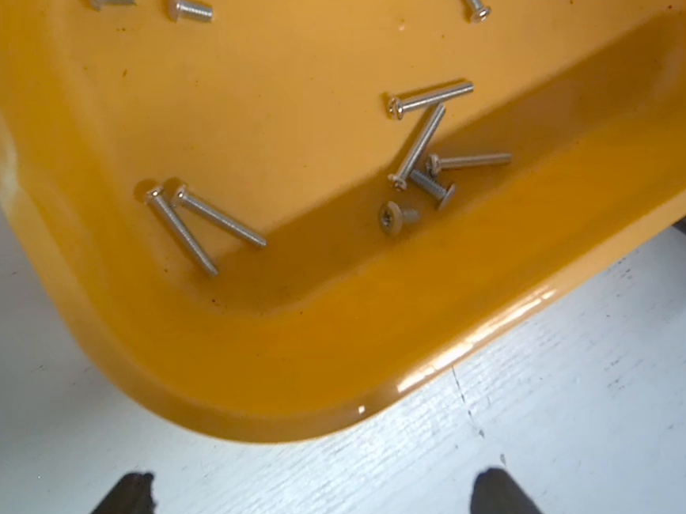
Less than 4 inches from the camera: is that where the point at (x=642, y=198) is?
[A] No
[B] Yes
A
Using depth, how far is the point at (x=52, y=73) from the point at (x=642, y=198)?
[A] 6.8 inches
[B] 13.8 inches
A
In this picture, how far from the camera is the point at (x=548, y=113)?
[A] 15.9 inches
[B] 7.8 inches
B
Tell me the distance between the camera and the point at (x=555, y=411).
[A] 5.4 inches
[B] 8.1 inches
B
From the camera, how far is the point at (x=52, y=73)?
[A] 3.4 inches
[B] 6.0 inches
B
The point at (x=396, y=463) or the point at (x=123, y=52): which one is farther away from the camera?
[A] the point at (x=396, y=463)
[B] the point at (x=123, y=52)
A
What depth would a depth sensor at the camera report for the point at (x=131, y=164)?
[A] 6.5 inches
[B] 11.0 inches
A
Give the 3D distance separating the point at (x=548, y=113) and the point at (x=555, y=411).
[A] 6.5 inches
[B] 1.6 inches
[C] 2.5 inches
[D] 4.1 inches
D
